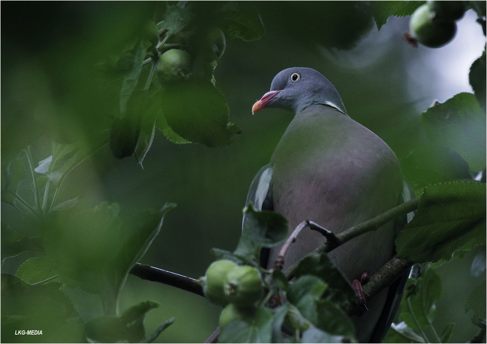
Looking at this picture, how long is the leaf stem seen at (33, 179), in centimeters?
4 cm

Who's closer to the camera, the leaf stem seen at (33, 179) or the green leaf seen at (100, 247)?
the green leaf

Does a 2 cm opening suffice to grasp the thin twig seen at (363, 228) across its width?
yes

